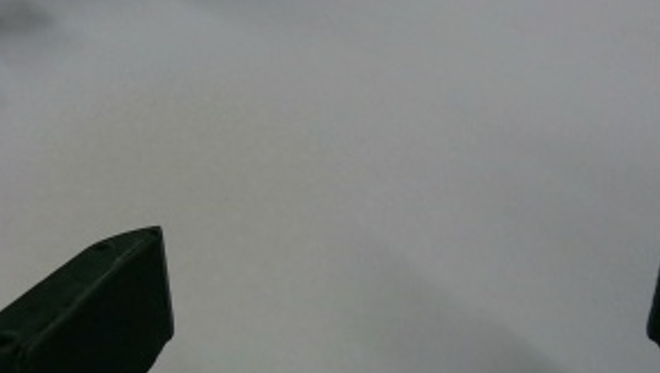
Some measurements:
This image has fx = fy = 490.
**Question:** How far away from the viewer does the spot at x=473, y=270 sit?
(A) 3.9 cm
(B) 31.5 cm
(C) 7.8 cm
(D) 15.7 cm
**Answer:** D

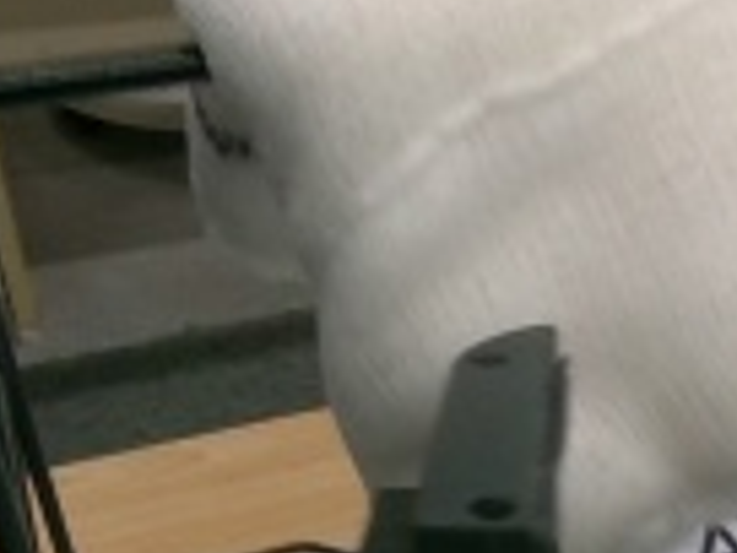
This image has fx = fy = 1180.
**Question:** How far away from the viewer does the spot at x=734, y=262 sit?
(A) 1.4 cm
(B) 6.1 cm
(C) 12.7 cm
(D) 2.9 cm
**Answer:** C

